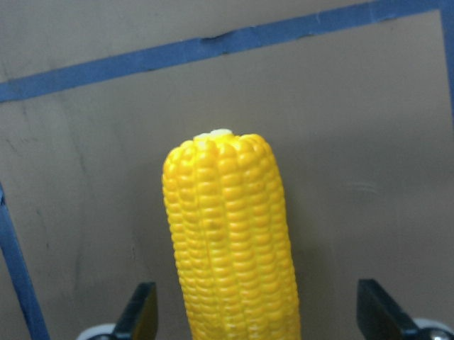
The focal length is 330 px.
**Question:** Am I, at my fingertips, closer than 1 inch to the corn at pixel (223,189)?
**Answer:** No

